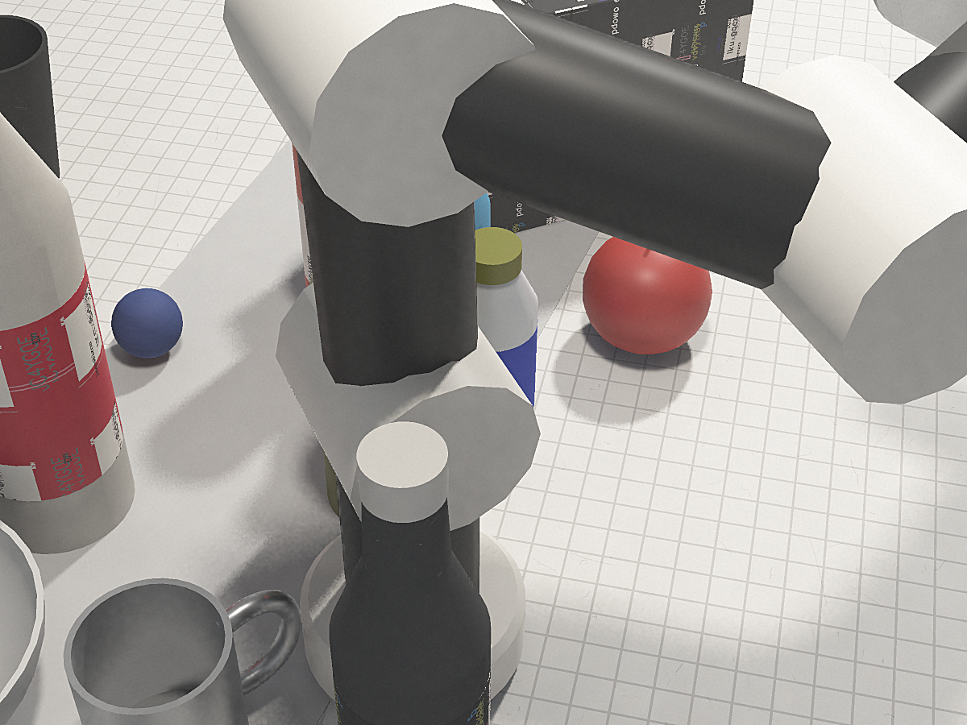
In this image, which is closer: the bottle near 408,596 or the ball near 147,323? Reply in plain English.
The bottle is closer.
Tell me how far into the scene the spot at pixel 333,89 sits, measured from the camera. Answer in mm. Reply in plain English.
Its depth is about 448 millimeters.
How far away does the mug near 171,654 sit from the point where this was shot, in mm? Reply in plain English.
About 675 millimeters from the camera.
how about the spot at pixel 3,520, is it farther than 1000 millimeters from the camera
No
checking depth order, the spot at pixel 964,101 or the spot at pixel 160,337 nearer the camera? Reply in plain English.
Should be the spot at pixel 964,101.
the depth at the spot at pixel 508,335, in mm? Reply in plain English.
756 millimeters.
